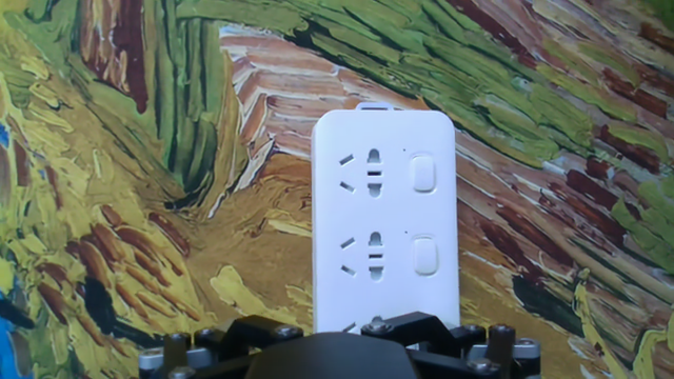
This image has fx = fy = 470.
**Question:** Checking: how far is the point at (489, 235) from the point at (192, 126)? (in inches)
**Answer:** 6.9 in.

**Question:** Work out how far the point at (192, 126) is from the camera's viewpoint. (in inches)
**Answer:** 10.0 in.

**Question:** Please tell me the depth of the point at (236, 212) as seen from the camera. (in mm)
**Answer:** 255 mm.

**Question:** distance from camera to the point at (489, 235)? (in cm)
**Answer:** 27.4 cm.

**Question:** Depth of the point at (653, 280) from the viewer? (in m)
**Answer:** 0.287 m.

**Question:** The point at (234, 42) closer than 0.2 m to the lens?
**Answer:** No.

